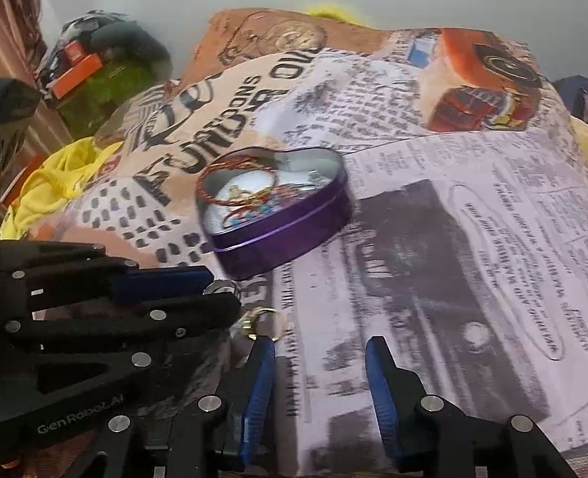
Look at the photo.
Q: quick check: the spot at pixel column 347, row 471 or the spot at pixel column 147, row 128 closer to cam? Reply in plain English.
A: The nearer one is the spot at pixel column 347, row 471.
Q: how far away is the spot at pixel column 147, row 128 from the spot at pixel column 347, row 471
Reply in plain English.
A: Approximately 39.5 cm.
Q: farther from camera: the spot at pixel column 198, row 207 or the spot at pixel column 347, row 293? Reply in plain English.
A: The spot at pixel column 198, row 207 is further.
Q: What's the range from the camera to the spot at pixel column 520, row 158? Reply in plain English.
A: Maybe 19.1 cm.
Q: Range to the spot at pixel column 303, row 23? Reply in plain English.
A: About 50.6 cm.
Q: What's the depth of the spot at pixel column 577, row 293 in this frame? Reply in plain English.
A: 11.3 cm, roughly.
